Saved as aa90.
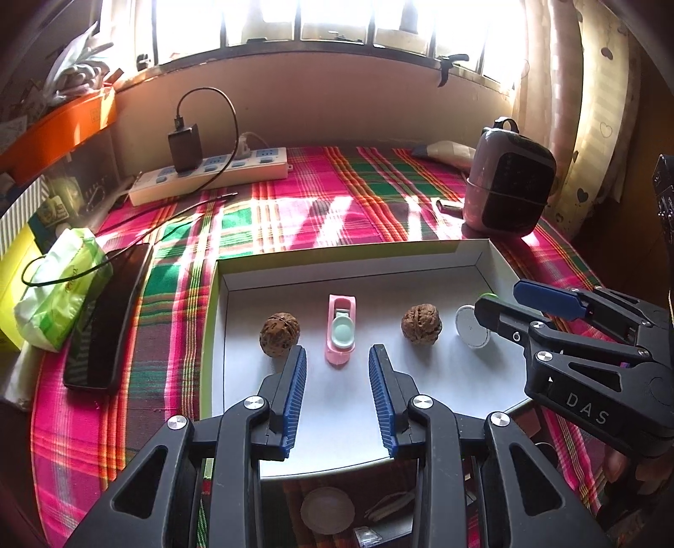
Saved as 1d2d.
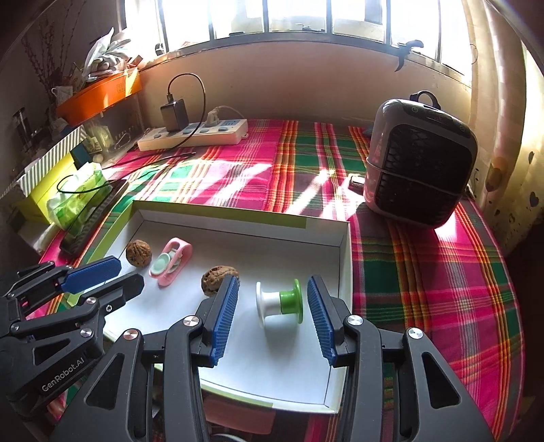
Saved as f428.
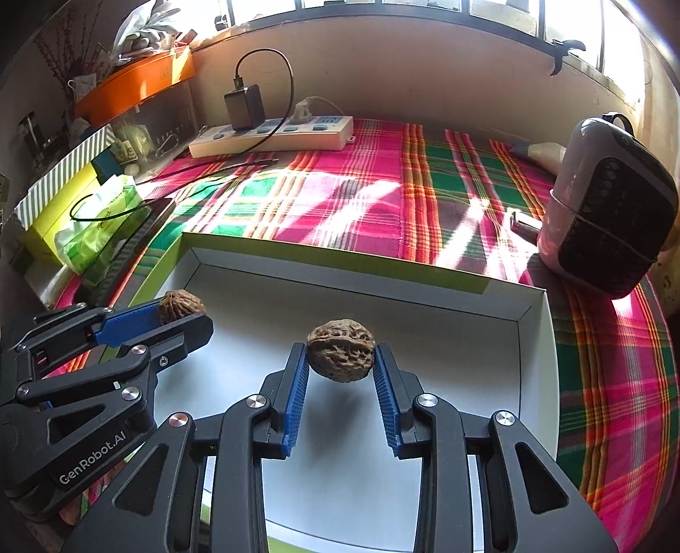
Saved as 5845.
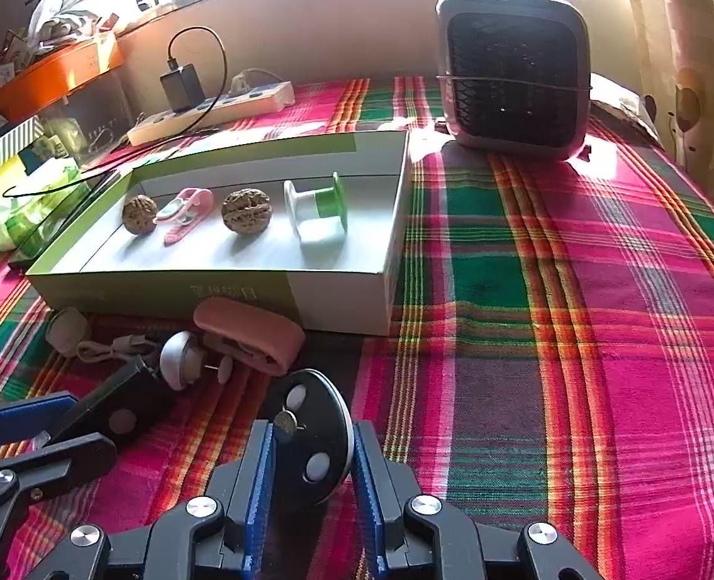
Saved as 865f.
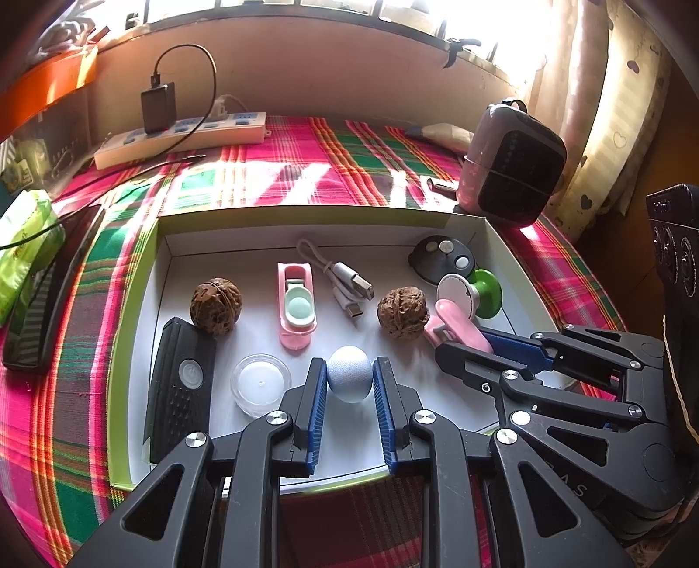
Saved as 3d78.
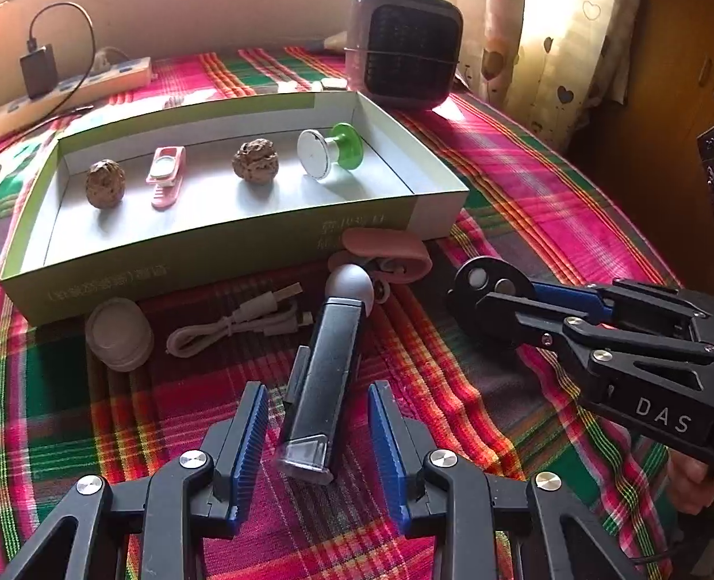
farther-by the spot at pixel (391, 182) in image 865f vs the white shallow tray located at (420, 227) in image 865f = 0.080 metres
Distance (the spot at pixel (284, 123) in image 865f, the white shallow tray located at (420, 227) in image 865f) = 0.308 metres
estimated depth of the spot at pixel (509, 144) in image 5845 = 0.267 metres
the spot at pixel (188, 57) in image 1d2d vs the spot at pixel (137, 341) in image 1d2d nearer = The spot at pixel (137, 341) in image 1d2d
